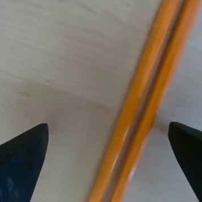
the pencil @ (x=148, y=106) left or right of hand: Right
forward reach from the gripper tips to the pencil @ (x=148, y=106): 0.8 cm
